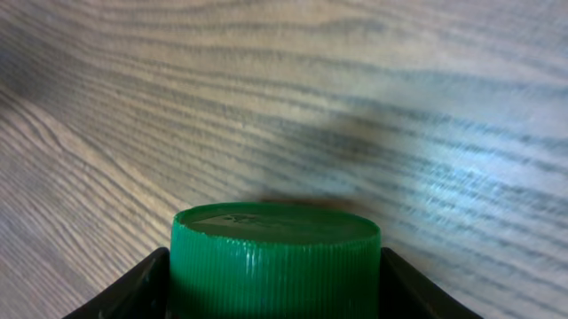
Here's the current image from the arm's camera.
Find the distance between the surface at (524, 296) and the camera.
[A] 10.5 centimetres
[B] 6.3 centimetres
A
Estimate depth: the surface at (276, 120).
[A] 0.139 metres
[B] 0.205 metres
A
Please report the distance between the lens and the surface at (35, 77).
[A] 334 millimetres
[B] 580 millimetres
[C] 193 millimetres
C
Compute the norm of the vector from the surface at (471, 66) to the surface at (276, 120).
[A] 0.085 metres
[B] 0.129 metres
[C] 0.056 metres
A
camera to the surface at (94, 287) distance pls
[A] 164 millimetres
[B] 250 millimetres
A
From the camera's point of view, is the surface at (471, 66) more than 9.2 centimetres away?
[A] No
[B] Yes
B
